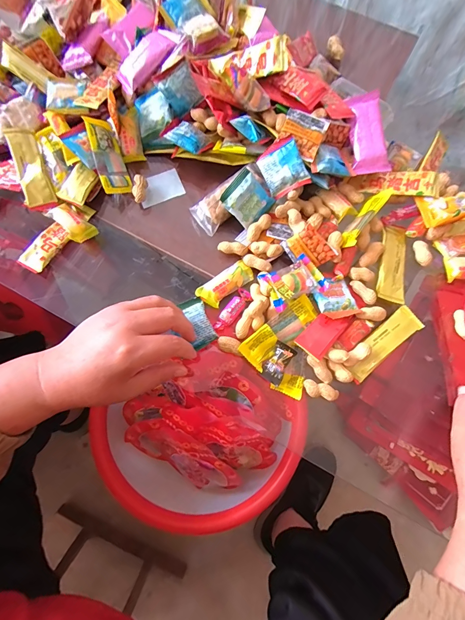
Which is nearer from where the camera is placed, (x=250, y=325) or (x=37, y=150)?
(x=250, y=325)

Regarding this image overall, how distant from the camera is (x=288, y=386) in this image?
0.335 m

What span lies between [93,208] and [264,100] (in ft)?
0.818

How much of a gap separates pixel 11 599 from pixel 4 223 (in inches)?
25.29

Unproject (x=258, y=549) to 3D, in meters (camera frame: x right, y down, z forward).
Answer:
(0.060, 0.560, 0.706)

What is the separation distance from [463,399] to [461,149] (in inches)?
26.74

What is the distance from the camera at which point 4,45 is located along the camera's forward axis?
0.366 metres

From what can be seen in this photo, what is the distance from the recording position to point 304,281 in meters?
0.335

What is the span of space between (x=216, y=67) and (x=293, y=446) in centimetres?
57.4

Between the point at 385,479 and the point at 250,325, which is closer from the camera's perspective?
the point at 250,325

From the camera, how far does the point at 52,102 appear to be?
0.378 m

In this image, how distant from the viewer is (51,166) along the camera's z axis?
0.383 meters

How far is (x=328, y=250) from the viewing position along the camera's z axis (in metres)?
0.346

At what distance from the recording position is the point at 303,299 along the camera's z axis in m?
0.343

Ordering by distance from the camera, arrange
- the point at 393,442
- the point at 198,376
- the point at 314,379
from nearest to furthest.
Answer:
the point at 314,379 → the point at 198,376 → the point at 393,442

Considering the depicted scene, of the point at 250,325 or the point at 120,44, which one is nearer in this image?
the point at 250,325

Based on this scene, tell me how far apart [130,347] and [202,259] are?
0.546 feet

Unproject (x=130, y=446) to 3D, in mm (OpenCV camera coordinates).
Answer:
(-205, 277, 612)

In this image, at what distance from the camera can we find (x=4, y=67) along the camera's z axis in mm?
388

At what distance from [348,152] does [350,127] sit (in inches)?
1.15

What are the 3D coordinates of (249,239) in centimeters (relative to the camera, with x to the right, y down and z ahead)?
(2.0, -8.4, 36.5)

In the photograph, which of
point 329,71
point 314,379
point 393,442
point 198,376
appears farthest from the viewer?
point 393,442

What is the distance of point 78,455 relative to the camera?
773 mm
